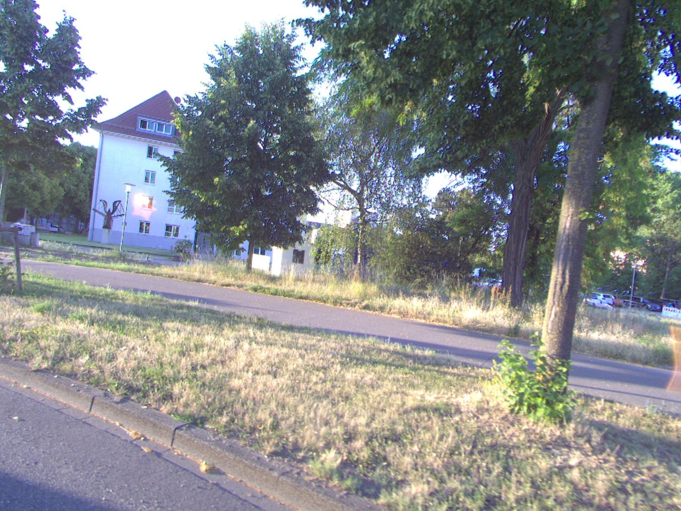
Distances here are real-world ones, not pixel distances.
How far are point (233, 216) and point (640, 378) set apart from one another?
14.5 meters

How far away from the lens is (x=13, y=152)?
311 inches

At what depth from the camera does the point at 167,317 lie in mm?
8116

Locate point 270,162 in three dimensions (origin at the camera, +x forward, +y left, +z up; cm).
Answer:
(1647, 273, 345)

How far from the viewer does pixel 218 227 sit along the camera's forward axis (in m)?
18.1

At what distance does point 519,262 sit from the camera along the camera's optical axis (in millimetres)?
13739

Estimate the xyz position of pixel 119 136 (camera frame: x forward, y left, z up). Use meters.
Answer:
(45.84, 23.64, 12.30)

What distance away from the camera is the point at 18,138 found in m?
7.74

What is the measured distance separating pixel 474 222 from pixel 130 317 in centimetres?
1737

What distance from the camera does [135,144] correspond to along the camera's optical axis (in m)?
46.7

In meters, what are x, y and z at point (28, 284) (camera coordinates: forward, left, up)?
(9.25, 6.79, -0.61)

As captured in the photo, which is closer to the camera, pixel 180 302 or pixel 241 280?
pixel 180 302

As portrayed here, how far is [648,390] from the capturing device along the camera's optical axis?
21.7ft

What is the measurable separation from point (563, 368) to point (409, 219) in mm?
17489

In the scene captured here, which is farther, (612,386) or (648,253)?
(648,253)

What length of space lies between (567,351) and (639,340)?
9.49 m

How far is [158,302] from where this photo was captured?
30.5 ft

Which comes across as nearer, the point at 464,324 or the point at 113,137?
the point at 464,324

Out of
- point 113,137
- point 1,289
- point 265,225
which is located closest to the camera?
point 1,289

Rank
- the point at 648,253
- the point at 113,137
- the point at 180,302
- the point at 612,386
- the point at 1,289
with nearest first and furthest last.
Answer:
the point at 612,386
the point at 1,289
the point at 180,302
the point at 113,137
the point at 648,253

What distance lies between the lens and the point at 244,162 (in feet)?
47.9

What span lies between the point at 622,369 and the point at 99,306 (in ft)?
33.5

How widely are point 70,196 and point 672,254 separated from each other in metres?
101
